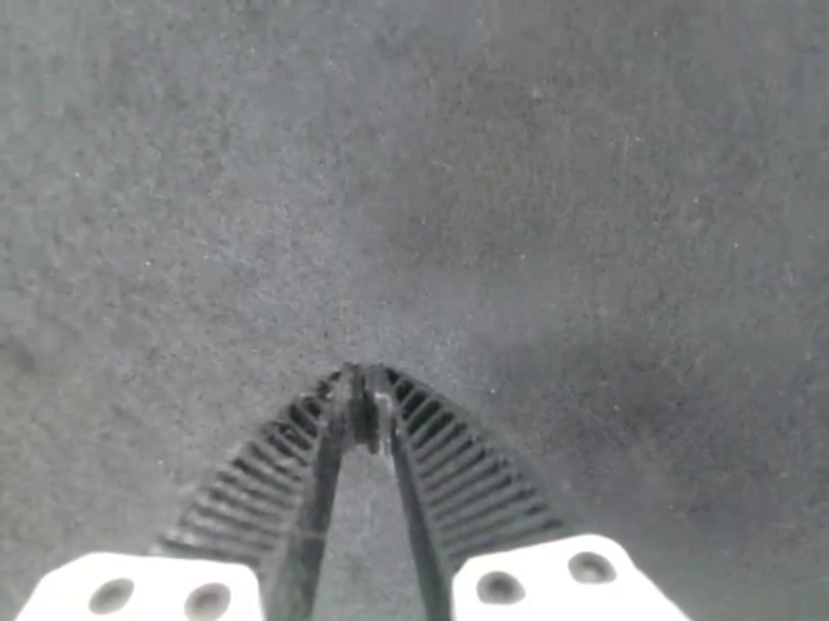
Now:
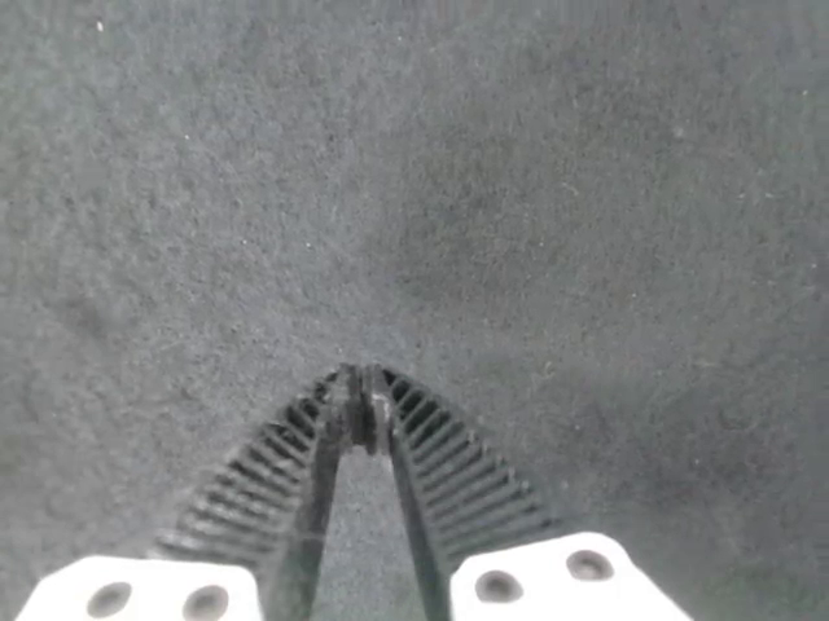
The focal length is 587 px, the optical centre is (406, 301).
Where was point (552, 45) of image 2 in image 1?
[398, 31]
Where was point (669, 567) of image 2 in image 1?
[607, 512]
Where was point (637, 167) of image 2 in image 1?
[503, 134]
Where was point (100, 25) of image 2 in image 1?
out of view
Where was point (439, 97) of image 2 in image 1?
[301, 98]
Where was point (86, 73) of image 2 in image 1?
out of view
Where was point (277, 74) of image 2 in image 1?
[147, 102]
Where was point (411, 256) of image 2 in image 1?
[304, 253]
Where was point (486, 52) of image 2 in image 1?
[337, 48]
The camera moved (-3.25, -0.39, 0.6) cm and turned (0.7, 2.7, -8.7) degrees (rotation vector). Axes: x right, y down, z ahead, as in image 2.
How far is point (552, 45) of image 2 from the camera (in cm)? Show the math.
Match in image 1: (398, 31)
Lens distortion: small
Corrected for the turn = (398, 31) rotated by (-0.7, -2.7, 8.7) degrees = (411, 39)
Disparity in x = 411 − 552 = -141 px
Pixels from centre = 411 − 406 = 5 px
Depth = (focal length × move right − pixels from centre × move ahead) ÷ disparity = (587 × (-3.25) − 5 × 0.6) ÷ (-141) = (-1907.75 − 3) ÷ (-141) = -1910.75 ÷ (-141) = 13.6 cm
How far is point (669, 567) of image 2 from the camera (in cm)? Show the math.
Match in image 1: (607, 512)
Lens distortion: small
Corrected for the turn = (607, 512) rotated by (-0.7, -2.7, 8.7) degrees = (543, 543)
Disparity in x = 543 − 669 = -126 px
Pixels from centre = 543 − 406 = 137 px
Depth = (focal length × move right − pixels from centre × move ahead) ÷ disparity = (587 × (-3.25) − 137 × 0.6) ÷ (-126) = (-1907.75 − 82.2) ÷ (-126) = -1989.95 ÷ (-126) = 15.8 cm
